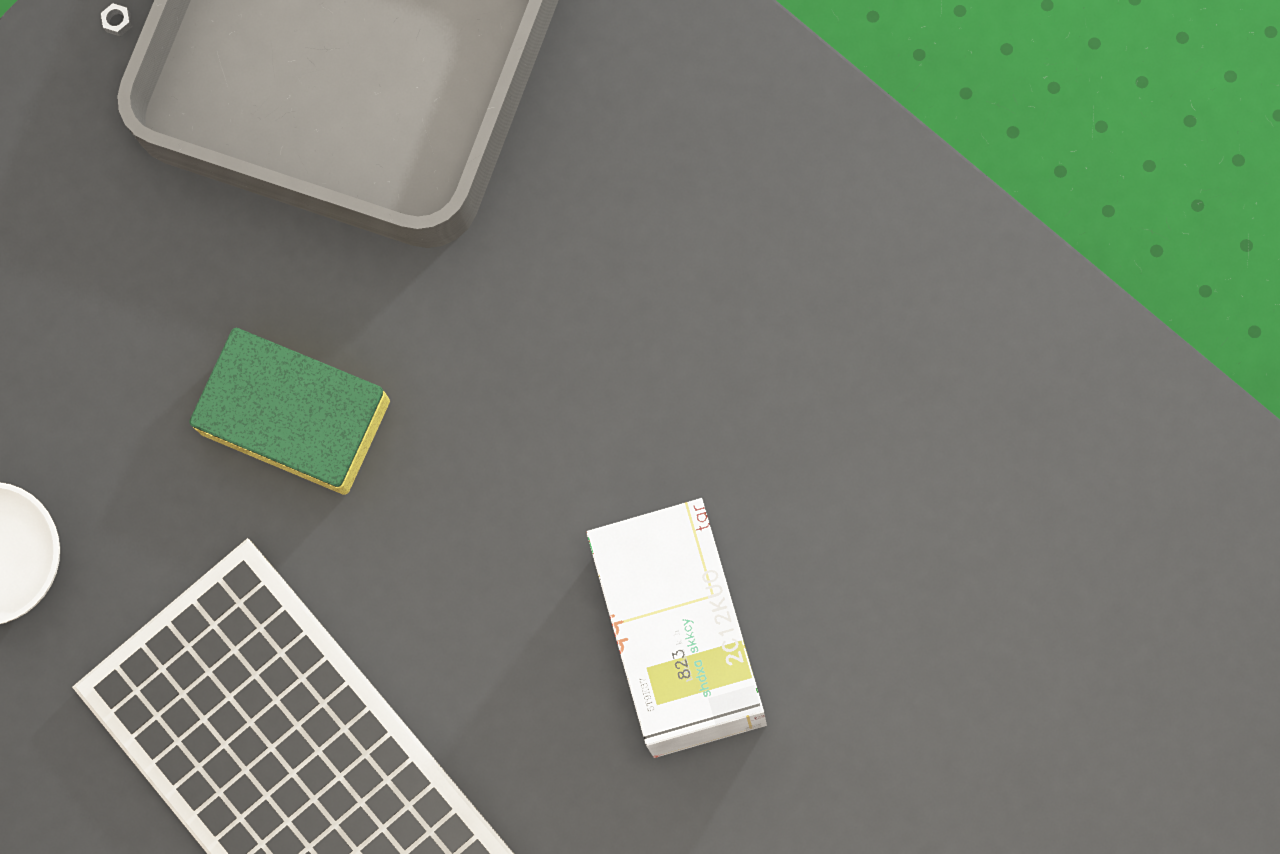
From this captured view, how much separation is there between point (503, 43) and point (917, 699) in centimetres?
45.9

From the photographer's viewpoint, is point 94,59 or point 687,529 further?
point 94,59

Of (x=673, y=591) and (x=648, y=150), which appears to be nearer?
(x=673, y=591)

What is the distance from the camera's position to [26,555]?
5.286 feet

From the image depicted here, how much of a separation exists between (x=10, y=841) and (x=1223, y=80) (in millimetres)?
1443

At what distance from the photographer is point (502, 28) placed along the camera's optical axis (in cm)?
166.1

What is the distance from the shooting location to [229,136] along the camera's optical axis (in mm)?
1658

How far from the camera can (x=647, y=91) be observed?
1.650 meters

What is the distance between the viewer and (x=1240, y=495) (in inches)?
61.98

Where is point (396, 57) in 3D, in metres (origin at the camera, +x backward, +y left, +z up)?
(-1.662, 0.145, 0.221)

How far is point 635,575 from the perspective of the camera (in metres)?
1.518

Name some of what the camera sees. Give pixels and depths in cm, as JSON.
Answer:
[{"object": "box", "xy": [676, 628], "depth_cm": 151.0}]

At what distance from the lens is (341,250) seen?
1642mm

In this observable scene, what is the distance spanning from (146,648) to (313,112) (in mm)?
333

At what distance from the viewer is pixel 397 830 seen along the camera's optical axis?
5.084 ft

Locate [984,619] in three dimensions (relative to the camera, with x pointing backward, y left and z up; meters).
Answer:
(-1.569, -0.194, -0.109)

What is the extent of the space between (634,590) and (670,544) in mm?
32

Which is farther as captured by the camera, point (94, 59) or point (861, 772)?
point (94, 59)
